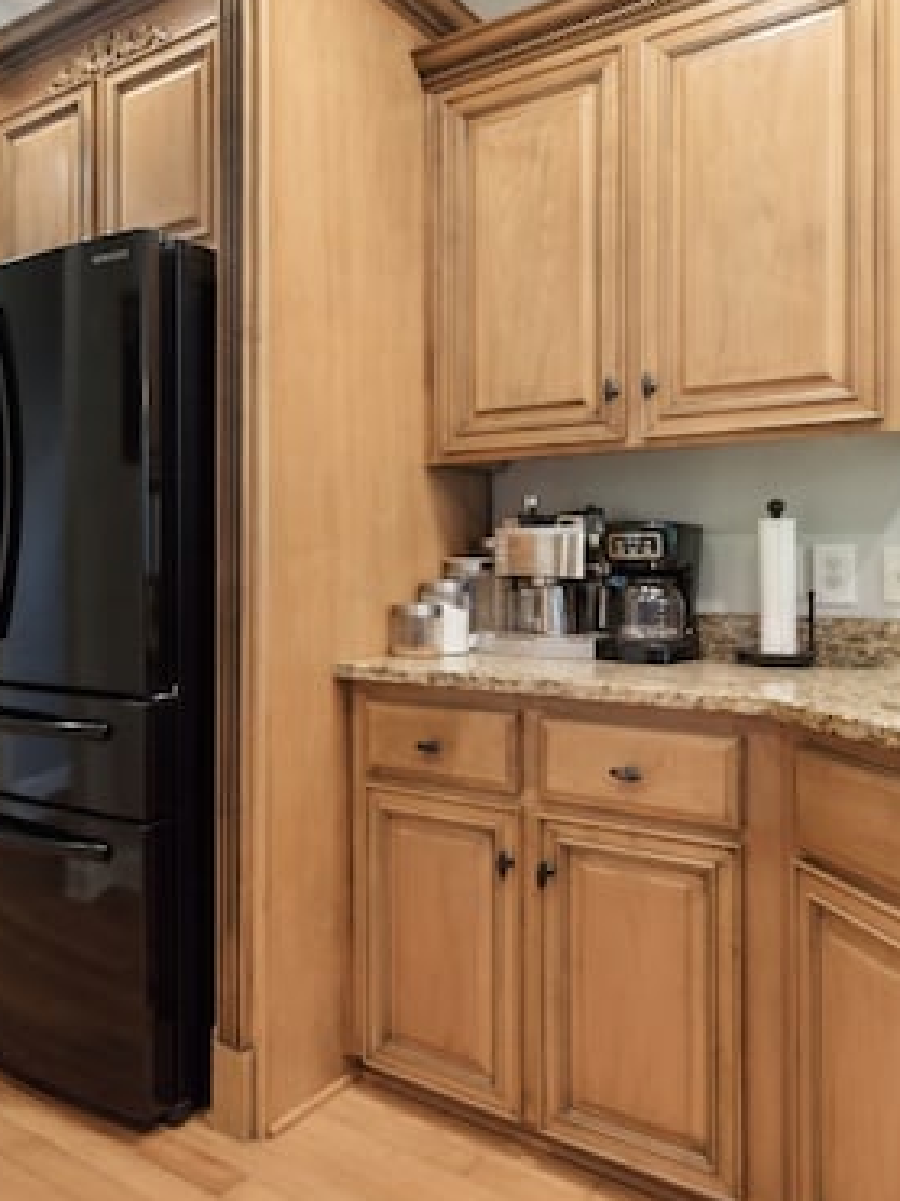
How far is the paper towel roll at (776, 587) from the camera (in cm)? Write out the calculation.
Edges: (779, 498), (778, 658)
True size ≈ 32.6 cm
Apparent size = √((779 - 778)² + (658 - 498)²) = 160 px
Focal length ≈ 940 px
Depth = focal length × true size / apparent size = 940 × 32.6 / 160 = 191.5 cm
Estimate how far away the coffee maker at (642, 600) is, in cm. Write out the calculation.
Edges: (646, 520), (646, 663)
True size ≈ 30.4 cm
Apparent size = 663 - 520 = 143 px
Depth = focal length × true size / apparent size = 940 × 30.4 / 143 = 199.8 cm
